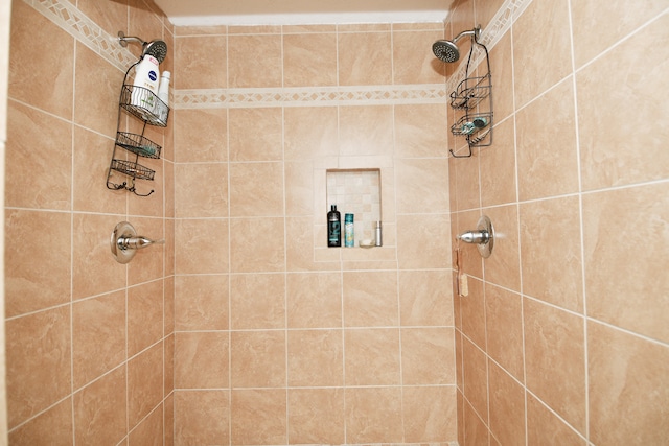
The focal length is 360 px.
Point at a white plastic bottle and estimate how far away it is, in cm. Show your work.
Pixel: (145, 84)
Edge pixels: (143, 108), (148, 54)
Span in the image = √((148 − 143)² + (108 − 54)²) = 54 px
Actual span ≈ 21.8 cm
Distance = focal length × actual span / span in the image = 360 × 21.8 / 54 = 145.3 cm
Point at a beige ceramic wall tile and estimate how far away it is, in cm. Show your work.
Pixel: (551, 359)
Edge pixels: (541, 303), (579, 431)
Span in the image = √((579 − 541)² + (431 − 303)²) = 134 px
Actual span ≈ 40.4 cm
Distance = focal length × actual span / span in the image = 360 × 40.4 / 134 = 108.5 cm
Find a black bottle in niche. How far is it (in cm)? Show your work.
Pixel: (333, 227)
Edge pixels: (333, 205), (335, 245)
Span in the image = √((335 − 333)² + (245 − 205)²) = 40 px
Actual span ≈ 21.6 cm
Distance = focal length × actual span / span in the image = 360 × 21.6 / 40 = 194.4 cm
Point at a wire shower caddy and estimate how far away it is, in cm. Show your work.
Pixel: (474, 104)
Edge pixels: (470, 156), (477, 32)
Span in the image = √((477 − 470)² + (156 − 32)²) = 124 px
Actual span ≈ 51.5 cm
Distance = focal length × actual span / span in the image = 360 × 51.5 / 124 = 149.5 cm
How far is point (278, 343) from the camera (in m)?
1.881
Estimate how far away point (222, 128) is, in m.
1.919
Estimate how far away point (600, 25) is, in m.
0.932
